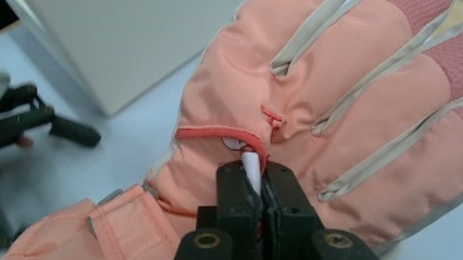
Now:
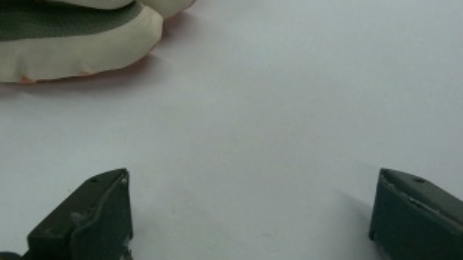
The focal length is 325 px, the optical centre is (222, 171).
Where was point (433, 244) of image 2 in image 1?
on the gripper
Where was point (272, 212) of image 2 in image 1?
out of view
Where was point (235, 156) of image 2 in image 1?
out of view
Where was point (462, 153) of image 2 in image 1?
out of view
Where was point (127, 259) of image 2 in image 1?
out of view
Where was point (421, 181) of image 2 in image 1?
on the gripper
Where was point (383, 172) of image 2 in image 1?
on the gripper
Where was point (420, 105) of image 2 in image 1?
out of view
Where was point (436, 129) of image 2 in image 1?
out of view
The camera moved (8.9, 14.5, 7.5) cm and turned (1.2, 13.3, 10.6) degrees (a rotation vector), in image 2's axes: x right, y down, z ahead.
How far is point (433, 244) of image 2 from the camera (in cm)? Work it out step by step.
Match in image 1: it moves with the camera, so can't triangulate
Estimated depth ≈ 6.6 cm
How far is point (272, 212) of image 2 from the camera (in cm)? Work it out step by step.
Match in image 1: out of view, so can't triangulate
Estimated depth ≈ 10.8 cm
